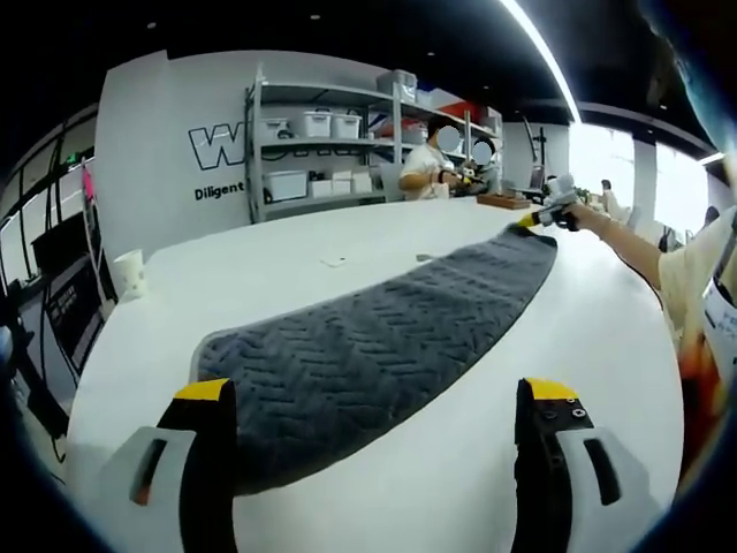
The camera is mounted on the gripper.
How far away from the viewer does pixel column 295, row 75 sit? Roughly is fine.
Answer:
Somewhere near 201 centimeters.
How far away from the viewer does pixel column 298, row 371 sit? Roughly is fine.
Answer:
Somewhere near 18 centimeters.
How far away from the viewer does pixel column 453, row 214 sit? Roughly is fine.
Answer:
Somewhere near 91 centimeters.
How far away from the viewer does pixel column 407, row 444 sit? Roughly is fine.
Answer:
Somewhere near 13 centimeters.
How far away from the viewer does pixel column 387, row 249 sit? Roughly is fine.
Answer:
Somewhere near 50 centimeters.
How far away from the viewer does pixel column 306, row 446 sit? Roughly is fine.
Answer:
Somewhere near 12 centimeters.
